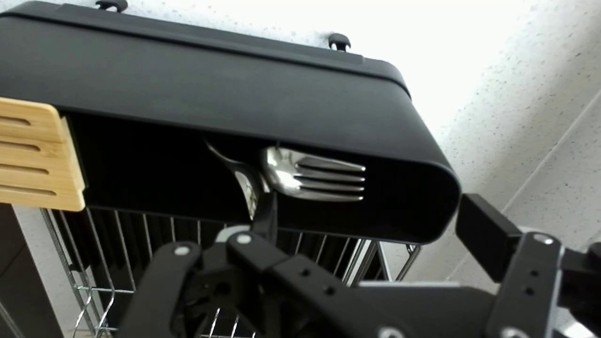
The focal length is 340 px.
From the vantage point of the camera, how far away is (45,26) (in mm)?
221

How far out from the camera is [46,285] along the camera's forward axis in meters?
0.542

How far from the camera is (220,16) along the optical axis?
0.304 metres

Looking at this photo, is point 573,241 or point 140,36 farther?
point 573,241

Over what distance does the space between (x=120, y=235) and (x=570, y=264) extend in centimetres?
35.4

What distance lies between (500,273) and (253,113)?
5.00 inches

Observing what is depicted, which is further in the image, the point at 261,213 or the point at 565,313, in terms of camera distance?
the point at 565,313

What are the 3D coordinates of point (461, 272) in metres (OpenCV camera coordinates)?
(0.236, 0.153, 0.515)

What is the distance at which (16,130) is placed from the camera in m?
0.152

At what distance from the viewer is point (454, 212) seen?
184mm

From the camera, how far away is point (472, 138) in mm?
387

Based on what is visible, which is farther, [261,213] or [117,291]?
[117,291]

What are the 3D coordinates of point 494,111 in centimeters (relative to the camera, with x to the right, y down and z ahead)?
(20.3, -6.3, 36.7)

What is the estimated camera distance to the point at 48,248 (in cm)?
48.6

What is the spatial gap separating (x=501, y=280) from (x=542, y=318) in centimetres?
6.1

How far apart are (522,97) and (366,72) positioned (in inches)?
8.40

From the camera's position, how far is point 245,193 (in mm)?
184

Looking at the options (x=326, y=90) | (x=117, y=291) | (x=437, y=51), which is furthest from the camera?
(x=117, y=291)

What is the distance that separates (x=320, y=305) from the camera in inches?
3.13

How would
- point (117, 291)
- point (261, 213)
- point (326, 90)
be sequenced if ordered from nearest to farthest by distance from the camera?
1. point (261, 213)
2. point (326, 90)
3. point (117, 291)

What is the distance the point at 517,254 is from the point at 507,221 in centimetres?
3.2

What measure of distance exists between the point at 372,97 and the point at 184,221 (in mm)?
216

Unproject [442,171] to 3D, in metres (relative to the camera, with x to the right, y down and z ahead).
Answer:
(0.068, 0.000, 0.168)
